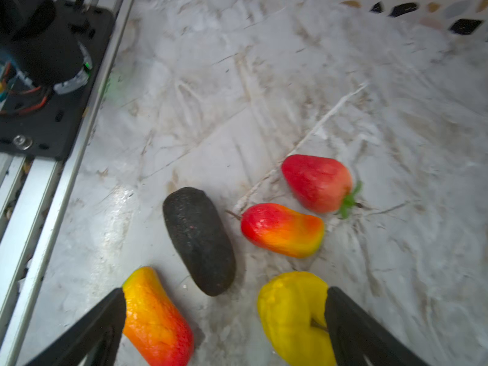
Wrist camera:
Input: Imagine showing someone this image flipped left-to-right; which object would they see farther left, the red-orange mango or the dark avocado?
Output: The red-orange mango
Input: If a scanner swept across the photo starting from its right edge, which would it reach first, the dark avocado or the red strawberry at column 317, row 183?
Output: The red strawberry
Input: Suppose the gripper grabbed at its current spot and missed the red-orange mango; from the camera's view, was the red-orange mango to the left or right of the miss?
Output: Right
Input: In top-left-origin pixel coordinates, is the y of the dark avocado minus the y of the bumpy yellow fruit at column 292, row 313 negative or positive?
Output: Negative
